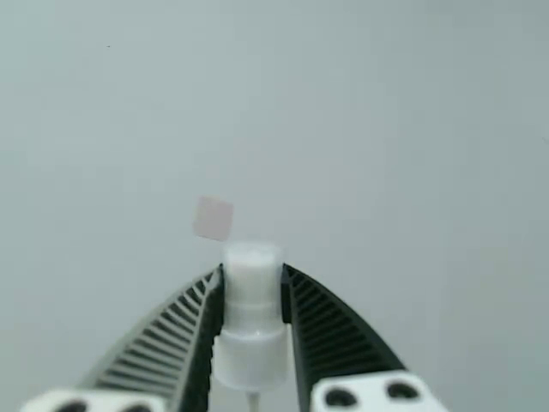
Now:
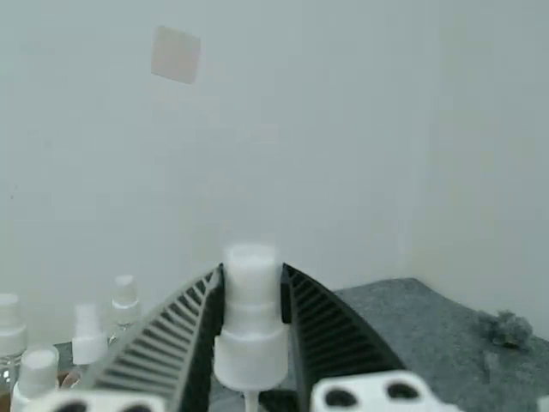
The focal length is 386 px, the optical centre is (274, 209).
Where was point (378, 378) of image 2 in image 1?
on the gripper
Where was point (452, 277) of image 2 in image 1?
out of view
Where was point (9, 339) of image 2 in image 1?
out of view
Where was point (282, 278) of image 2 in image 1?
on the gripper
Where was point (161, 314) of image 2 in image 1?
on the gripper
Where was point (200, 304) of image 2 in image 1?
on the gripper
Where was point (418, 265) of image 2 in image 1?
out of view
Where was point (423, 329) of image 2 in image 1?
out of view
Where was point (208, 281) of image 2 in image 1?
on the gripper
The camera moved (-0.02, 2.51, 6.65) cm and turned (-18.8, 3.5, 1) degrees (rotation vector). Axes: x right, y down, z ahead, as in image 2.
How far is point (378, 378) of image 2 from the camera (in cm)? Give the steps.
Match in image 1: it moves with the camera, so can't triangulate
Depth by eye ≈ 7.4 cm
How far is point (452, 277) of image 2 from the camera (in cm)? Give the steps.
Match in image 1: out of view, so can't triangulate
Depth by eye ≈ 74.4 cm
